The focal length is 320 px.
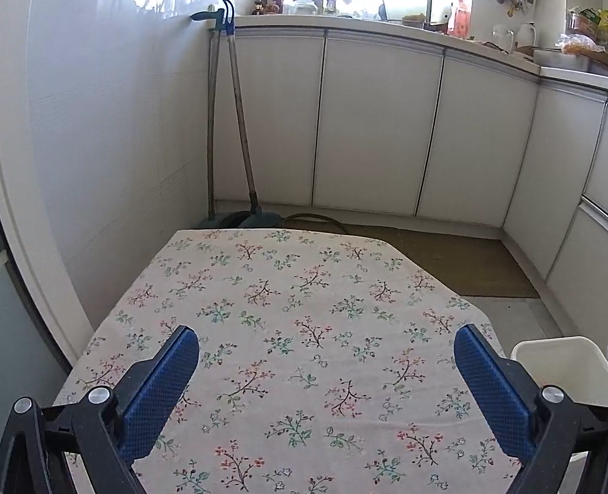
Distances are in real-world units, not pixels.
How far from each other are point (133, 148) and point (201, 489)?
27.54 inches

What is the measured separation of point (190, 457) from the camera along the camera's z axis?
0.265 metres

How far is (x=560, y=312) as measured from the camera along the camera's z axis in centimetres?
74.7

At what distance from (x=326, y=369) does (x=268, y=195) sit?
89.3 centimetres

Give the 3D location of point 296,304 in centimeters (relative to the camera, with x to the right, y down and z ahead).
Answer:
(-1.3, 8.8, 47.6)

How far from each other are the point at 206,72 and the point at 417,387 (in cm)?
106.6

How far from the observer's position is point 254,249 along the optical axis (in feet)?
1.916

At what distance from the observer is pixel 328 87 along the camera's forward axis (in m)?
0.952

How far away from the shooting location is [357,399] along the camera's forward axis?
342 mm

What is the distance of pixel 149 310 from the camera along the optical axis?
0.445 meters

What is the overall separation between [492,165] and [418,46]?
0.520 meters

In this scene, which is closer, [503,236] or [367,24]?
[367,24]

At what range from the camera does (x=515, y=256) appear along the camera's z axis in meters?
1.079

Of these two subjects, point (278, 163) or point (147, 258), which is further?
point (278, 163)

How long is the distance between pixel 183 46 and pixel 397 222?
997 mm

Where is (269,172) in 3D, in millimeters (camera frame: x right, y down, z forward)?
(-129, -272, 1137)

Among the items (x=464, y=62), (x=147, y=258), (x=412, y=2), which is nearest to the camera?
(x=147, y=258)

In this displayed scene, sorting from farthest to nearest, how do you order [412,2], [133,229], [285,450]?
1. [412,2]
2. [133,229]
3. [285,450]

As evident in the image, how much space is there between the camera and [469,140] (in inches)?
38.63

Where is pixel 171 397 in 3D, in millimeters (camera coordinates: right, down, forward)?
(-43, 48, 86)

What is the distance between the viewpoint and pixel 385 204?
1.160 metres

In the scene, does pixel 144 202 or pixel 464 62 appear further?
pixel 464 62

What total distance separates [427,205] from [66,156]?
1147mm
